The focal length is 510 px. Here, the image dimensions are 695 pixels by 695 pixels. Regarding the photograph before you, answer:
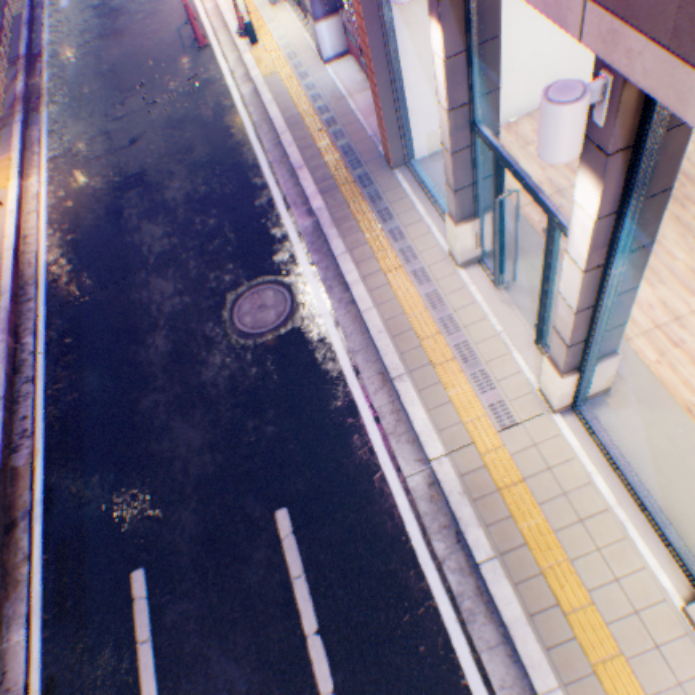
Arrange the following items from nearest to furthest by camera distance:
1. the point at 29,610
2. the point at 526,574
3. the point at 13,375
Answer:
the point at 526,574 → the point at 29,610 → the point at 13,375

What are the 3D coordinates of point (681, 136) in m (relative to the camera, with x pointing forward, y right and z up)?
(3.63, 2.33, 1.44)

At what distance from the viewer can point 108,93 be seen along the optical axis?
1526cm

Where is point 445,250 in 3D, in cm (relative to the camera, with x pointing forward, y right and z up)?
(849, 162, 153)

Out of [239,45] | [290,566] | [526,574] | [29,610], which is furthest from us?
[239,45]

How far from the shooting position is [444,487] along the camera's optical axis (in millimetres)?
6208

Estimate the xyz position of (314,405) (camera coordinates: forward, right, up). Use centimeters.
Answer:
(763, -48, -91)

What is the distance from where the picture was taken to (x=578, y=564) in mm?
5331

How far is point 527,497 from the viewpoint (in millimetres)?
5885

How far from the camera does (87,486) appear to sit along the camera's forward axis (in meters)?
7.82

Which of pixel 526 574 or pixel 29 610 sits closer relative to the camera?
pixel 526 574

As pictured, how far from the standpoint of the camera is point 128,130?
45.2 ft

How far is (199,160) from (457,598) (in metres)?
10.7

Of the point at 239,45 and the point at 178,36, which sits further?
the point at 178,36

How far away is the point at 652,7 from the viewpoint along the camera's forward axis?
2.72 m

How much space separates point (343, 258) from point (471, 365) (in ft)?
10.2

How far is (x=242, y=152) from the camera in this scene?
470 inches

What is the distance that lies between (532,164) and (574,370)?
16.0 feet

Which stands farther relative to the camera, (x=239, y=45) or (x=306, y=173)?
(x=239, y=45)

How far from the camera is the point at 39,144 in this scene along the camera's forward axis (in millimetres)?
14511

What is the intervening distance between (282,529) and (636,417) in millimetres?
4717

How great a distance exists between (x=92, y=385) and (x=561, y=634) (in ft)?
26.5

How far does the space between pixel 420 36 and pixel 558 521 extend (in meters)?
7.41
